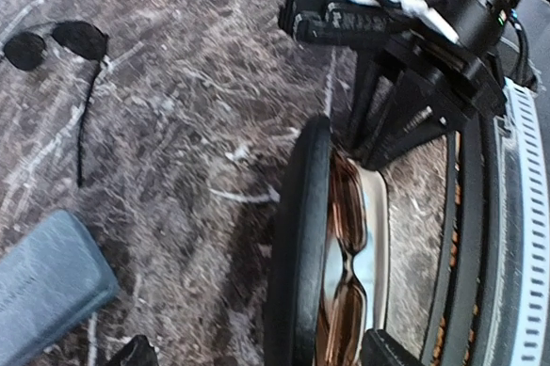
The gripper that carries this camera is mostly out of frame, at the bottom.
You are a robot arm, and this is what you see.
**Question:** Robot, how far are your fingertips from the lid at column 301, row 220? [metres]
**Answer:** 0.077 metres

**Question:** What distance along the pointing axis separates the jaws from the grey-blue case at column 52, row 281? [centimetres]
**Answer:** 7.0 centimetres

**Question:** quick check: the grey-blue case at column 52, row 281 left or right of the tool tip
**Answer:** Left

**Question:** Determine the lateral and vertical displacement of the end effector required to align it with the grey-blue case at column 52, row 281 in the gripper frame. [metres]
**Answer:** Left 0.133 metres, then down 0.045 metres

